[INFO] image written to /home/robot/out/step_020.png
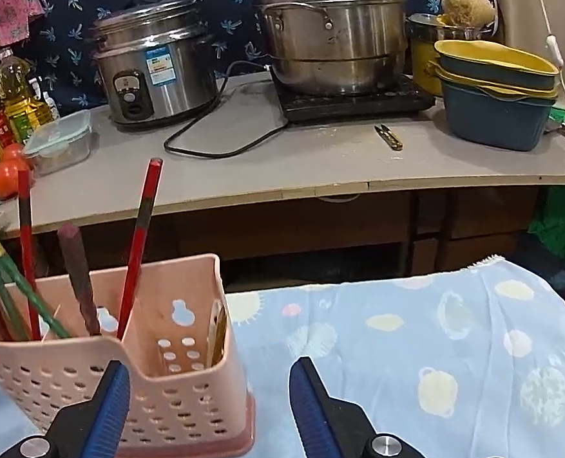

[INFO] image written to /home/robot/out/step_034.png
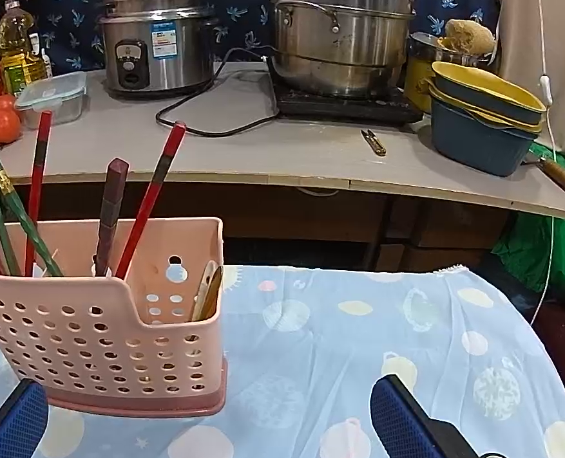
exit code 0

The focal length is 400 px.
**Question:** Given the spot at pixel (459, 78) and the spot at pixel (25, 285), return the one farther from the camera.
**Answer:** spot at pixel (459, 78)

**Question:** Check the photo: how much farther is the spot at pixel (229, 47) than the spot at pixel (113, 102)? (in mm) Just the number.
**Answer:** 235

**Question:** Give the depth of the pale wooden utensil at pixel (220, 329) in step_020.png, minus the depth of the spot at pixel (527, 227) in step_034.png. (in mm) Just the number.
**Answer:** -499

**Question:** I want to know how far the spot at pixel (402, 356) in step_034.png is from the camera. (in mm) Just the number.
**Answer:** 334

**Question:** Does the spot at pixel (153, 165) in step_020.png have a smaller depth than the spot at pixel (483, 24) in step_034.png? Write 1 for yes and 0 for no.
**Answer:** 1

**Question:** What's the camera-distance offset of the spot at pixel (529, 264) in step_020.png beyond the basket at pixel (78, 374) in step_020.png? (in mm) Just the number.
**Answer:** 553

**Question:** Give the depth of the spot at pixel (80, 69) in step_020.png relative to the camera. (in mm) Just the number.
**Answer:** 988

